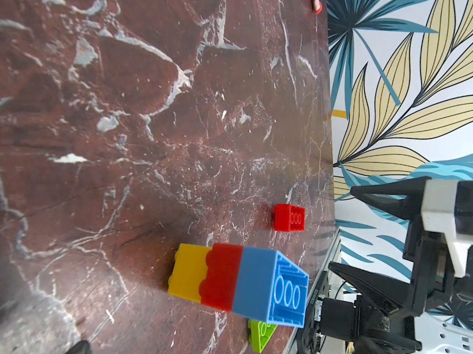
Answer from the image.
Decreasing the gripper's distance from the small yellow plastic brick at (x=190, y=267) requires a lateral move to the left.
The photo shows the small yellow plastic brick at (x=190, y=267), relative to the blue brick at (x=271, y=282), on the left.
To sit at the horizontal centre of the frame, the marble at (x=127, y=125) should move right.
In this shot, the vertical image direction of the blue brick at (x=271, y=282) with respect to the marble at (x=127, y=125) is down.
